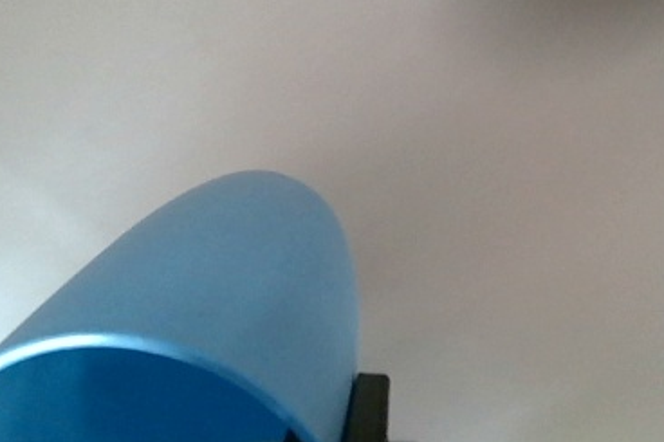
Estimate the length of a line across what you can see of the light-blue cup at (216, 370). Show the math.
Physical size ≈ 6.6 cm
Opposite edges: (1, 345), (350, 387)
Size in the image = √((350 - 1)² + (387 - 345)²) = 352 px
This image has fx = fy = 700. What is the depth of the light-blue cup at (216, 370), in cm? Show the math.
Depth = focal length × physical size / size in the image = 700 × 6.6 / 352 = 13.1 cm
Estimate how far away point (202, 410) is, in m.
0.197
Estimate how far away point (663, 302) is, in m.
0.445
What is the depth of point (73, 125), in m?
0.501
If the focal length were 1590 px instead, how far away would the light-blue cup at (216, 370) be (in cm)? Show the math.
Depth = focal length × physical size / size in the image = 1590 × 6.6 / 352 = 29.8 cm
